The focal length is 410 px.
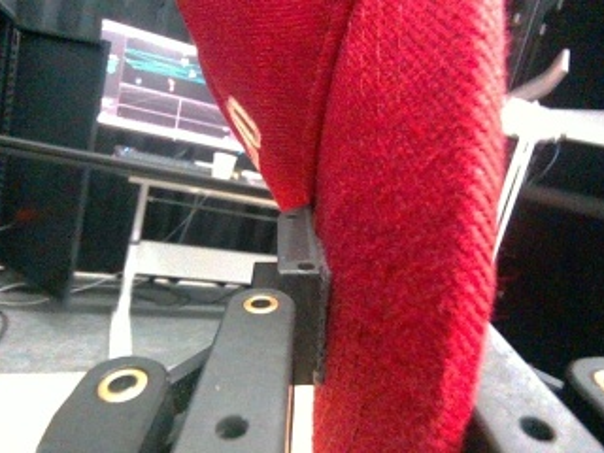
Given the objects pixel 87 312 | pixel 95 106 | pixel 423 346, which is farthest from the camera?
pixel 87 312

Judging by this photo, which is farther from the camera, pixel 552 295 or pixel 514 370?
pixel 552 295

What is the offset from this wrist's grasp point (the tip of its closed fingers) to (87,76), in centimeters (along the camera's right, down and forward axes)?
(-73.6, -51.8, 124.2)

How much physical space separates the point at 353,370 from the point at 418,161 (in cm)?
4.0

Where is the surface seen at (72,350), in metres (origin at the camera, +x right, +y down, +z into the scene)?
(-0.820, 0.442, 1.423)

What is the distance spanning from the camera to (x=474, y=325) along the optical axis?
5.7 centimetres

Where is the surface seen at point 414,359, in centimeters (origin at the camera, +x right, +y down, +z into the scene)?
(1.7, 2.0, 6.2)

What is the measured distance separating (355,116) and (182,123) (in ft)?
5.238

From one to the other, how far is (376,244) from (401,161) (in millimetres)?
14

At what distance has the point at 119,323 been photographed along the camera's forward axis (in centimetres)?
161.5

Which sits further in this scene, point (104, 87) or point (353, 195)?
point (104, 87)

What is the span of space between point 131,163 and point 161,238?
0.977 metres

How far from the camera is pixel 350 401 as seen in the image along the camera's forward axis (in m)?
0.077

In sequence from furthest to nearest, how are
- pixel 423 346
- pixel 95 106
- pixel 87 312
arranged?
pixel 87 312, pixel 95 106, pixel 423 346

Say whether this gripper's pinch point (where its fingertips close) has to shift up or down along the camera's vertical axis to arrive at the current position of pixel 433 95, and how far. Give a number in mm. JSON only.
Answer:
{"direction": "up", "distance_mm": 25}

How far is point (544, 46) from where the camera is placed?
151.6cm

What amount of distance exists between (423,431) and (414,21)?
6.0 cm

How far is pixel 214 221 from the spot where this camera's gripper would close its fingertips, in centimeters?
197.7

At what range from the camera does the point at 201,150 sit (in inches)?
63.31

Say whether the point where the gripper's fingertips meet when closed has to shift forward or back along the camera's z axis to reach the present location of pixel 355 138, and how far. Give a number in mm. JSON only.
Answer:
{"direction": "back", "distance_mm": 43}

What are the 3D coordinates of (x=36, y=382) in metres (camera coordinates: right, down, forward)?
(-0.309, 0.182, 0.462)

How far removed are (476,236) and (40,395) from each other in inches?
21.11

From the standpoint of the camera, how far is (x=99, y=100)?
136.1cm

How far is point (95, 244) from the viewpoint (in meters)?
1.927

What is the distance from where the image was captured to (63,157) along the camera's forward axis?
946 mm

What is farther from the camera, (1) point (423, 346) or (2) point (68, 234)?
(2) point (68, 234)

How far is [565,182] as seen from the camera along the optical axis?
54.93 inches
